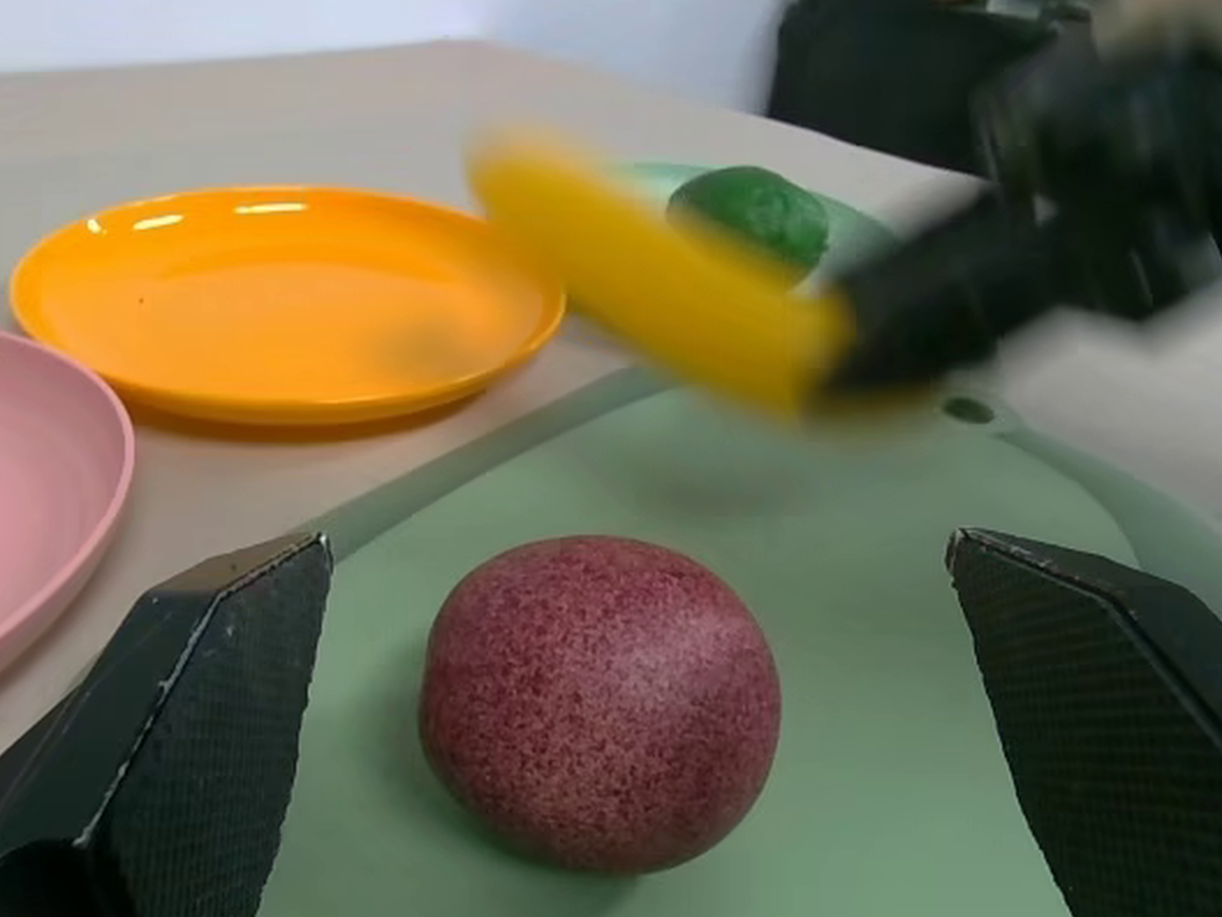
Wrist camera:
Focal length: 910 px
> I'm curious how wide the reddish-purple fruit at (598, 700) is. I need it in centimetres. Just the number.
6.2
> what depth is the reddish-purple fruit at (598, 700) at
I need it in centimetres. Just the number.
14.2
